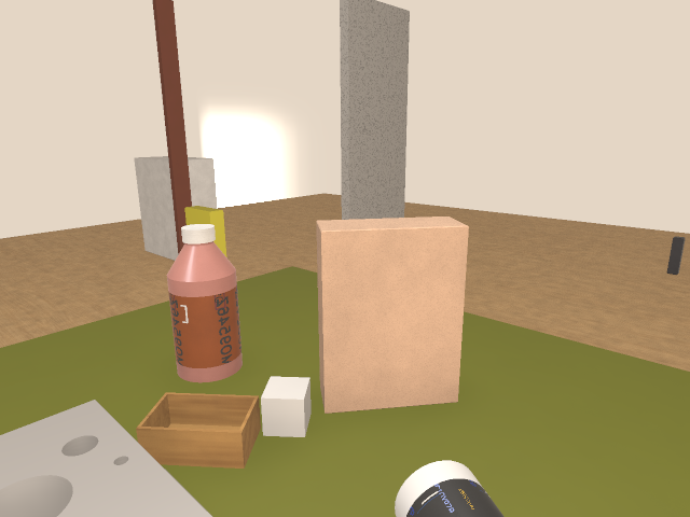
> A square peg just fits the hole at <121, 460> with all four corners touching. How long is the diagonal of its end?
approx. 8mm
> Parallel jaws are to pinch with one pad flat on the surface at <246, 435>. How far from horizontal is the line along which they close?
approx. 1°
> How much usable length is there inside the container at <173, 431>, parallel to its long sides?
approx. 71mm
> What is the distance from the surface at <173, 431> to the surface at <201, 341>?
approx. 117mm
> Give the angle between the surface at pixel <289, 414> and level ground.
approx. 90°
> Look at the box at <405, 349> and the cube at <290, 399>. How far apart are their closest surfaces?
approx. 11mm
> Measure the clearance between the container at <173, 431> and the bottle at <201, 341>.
approx. 67mm
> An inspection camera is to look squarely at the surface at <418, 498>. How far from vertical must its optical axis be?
approx. 45°
